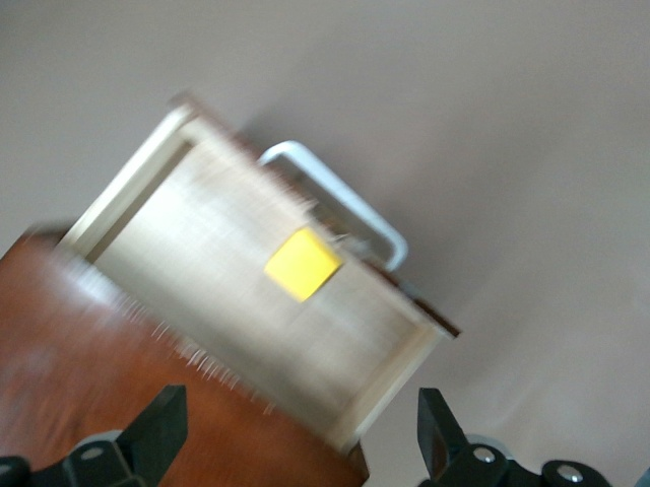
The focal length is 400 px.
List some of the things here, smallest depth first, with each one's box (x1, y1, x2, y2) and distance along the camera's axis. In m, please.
brown wooden cabinet: [0, 233, 368, 487]; 0.303 m
yellow block: [264, 227, 342, 302]; 0.375 m

